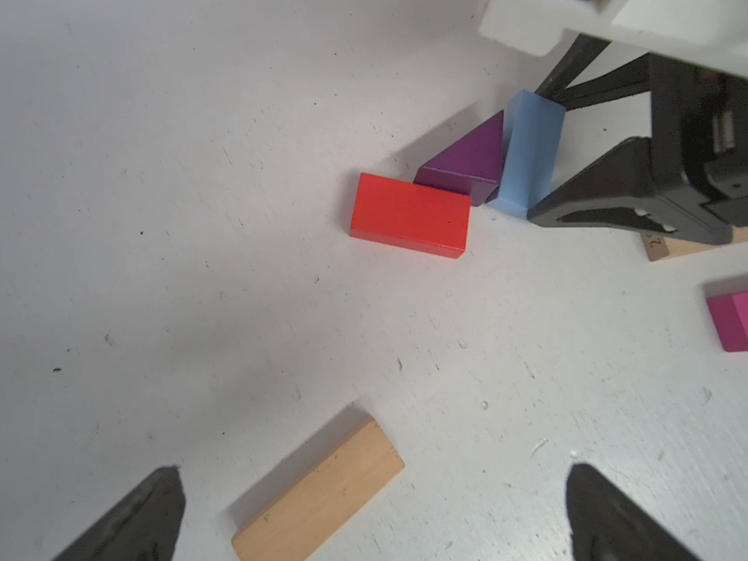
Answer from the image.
Operator: What is the true length of the red block at [408, 215], not its size in pixels? Measure in cm. Format: JSON
Robot: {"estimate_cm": 5.8}
Operator: How wide should I open the fingers to get around the red block at [408, 215]? Measure in cm. Format: JSON
Robot: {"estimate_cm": 3.1}
Operator: What's the z-distance of the teal block at [538, 124] from the camera? Measure in cm. Format: JSON
Robot: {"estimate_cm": 21.4}
Operator: The plain tan wooden block at [278, 540] — depth? Measure in cm. Format: JSON
Robot: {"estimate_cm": 16.5}
